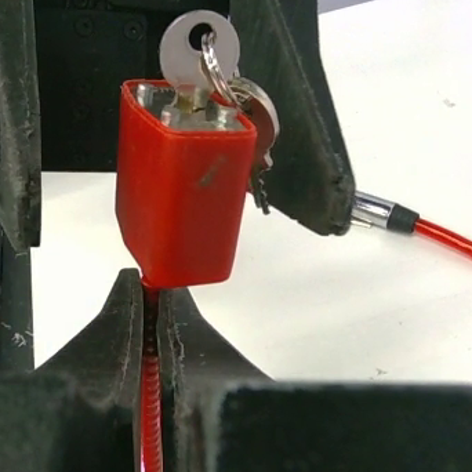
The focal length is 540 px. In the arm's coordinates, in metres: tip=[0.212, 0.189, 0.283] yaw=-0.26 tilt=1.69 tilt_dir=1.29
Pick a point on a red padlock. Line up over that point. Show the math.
Red padlock: pixel (181, 195)
Spot straight below the gripper: (154, 282)
Gap right in the image ≈ 0.015 m
Gap up in the image ≈ -0.020 m, ignoring height (the point only appears above the landing spot because of the viewpoint)
Image right, in the arm's axes = (cos(yaw), sin(yaw)) = (cos(-0.26), sin(-0.26)) = (0.966, -0.257)
Image up, in the arm's axes = (-sin(yaw), cos(yaw)) = (0.257, 0.966)
Move = gap right × image right + gap up × image up = 0.015 × (0.966, -0.257) + (-0.020) × (0.257, 0.966) = (0.009, -0.023) m
New position = tip + move = (0.212, 0.189) + (0.009, -0.023) = (0.221, 0.166) m
Distance to move = √(0.009² + (-0.023)²) = 0.025 m
Lined up before the move (within 0.02 m)? 0.025 ≥ 0.02, so no
